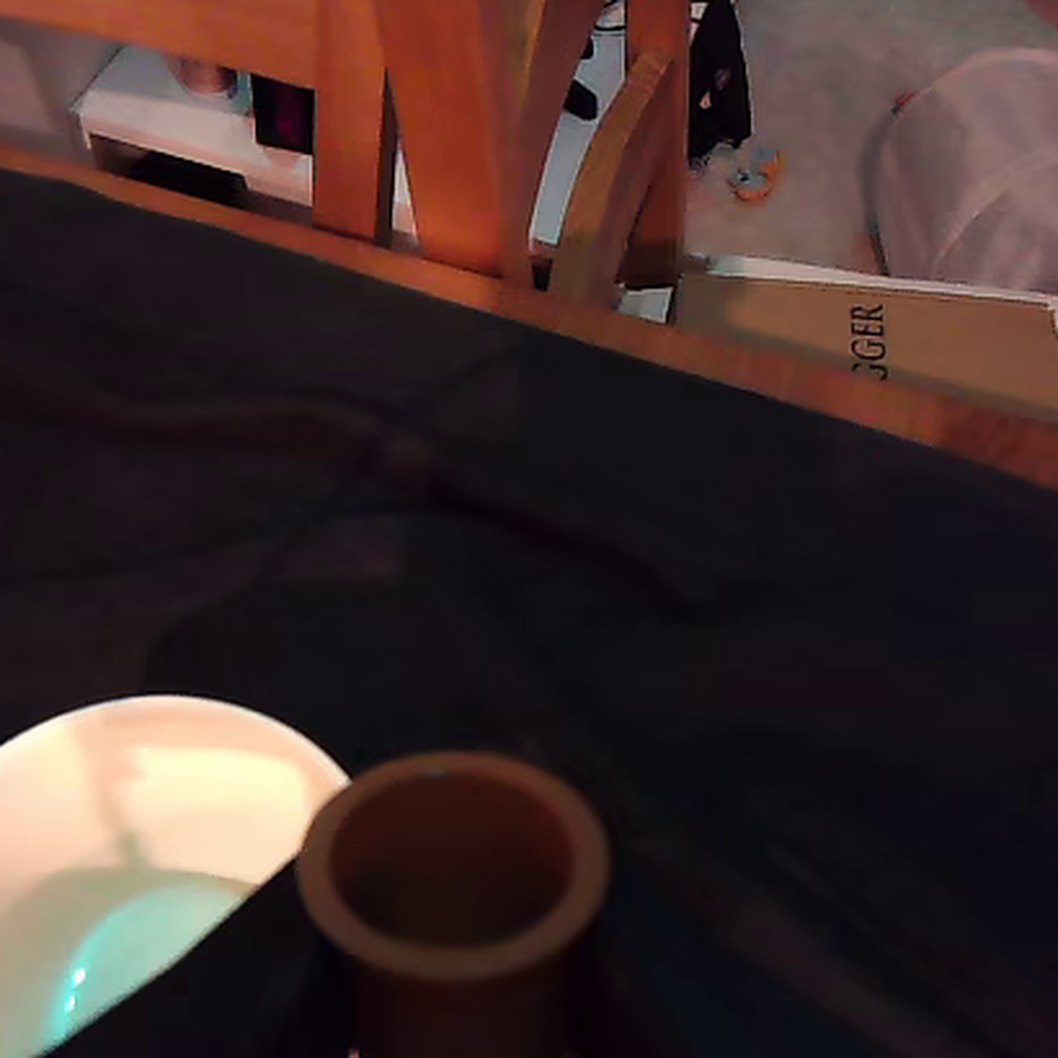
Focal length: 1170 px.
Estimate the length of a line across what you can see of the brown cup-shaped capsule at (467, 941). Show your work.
Real span ~ 2.2 cm
Edges: (353, 981), (602, 894)
Span in the image = sqrt((602 - 353)**2 + (981 - 894)**2) = 264 px
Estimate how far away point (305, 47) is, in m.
0.440
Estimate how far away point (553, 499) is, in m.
0.338
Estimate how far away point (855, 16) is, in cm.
182.7
